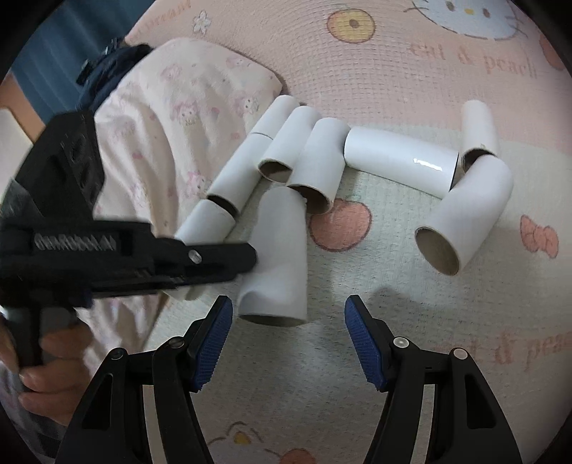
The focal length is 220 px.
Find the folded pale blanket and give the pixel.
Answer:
(161, 118)

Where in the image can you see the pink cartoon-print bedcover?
(429, 54)

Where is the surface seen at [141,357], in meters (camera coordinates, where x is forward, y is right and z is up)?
(0.062, -0.055, -0.045)

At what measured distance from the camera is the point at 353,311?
10.0 cm

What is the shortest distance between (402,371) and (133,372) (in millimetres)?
92

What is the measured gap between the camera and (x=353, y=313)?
3.95 inches

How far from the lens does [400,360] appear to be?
0.06m

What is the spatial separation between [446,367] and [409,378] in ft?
0.07

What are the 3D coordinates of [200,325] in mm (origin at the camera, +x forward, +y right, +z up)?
(83, -36, -36)

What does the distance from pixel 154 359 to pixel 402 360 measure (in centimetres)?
8.5

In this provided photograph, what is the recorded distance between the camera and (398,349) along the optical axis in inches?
2.59

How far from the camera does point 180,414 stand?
0.04 metres

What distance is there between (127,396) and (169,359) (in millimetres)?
22

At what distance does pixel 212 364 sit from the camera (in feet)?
0.24

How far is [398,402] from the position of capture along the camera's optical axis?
4.2cm

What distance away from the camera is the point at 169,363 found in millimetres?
58
